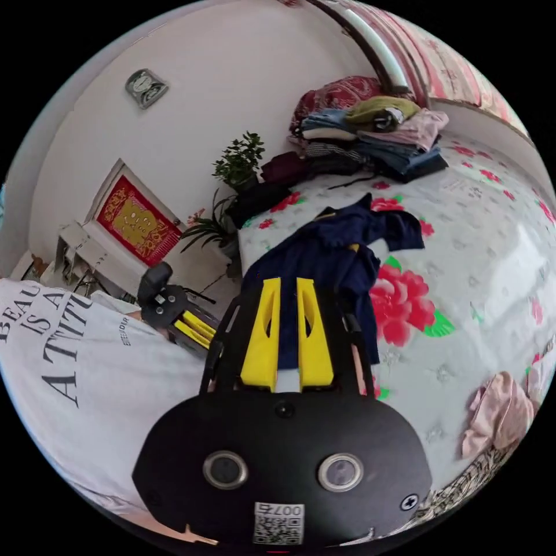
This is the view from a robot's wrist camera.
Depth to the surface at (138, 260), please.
about 1695 millimetres
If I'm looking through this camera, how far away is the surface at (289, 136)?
about 1163 millimetres
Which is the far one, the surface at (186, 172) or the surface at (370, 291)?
the surface at (186, 172)
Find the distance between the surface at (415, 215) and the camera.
about 400 millimetres
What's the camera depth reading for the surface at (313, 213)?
about 661 millimetres
